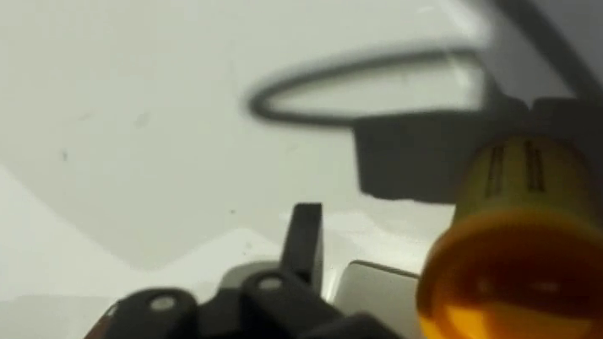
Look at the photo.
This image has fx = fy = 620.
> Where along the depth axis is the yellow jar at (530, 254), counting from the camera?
13.9 centimetres
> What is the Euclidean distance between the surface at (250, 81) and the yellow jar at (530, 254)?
10.0 centimetres
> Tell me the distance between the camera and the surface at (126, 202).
24.1 centimetres
